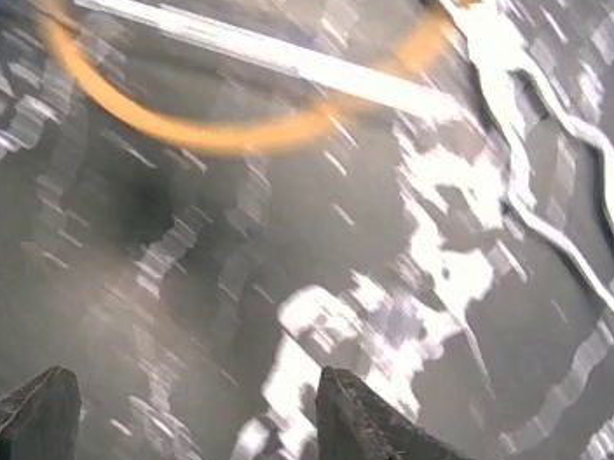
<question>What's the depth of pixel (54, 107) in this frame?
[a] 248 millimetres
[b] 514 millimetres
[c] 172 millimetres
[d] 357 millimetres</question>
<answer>[a]</answer>
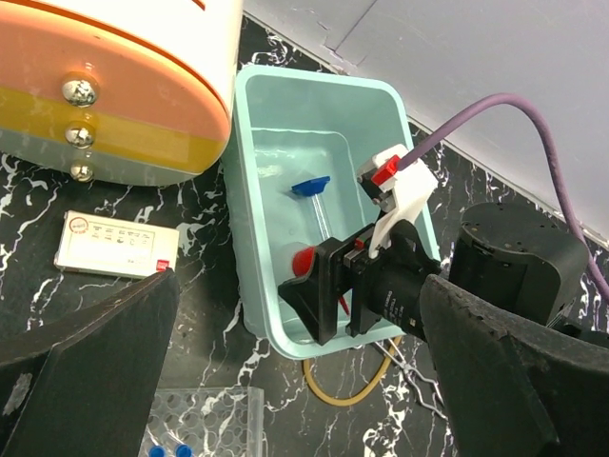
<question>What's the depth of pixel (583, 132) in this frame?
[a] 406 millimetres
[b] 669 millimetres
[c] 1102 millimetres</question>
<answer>[b]</answer>
